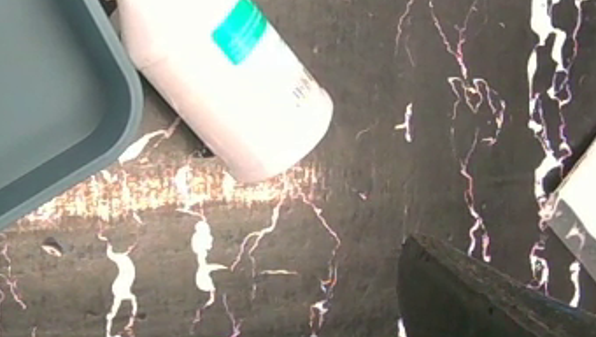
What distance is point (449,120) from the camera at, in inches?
The camera is 13.4 in from point (449,120).
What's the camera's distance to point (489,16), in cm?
I'd say 34.1 cm.
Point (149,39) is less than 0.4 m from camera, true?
Yep.
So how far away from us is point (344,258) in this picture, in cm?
About 32.9 cm from the camera.
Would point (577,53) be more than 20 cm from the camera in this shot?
Yep.
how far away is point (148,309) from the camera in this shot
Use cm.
Point (148,309) sits about 29.2 cm away.
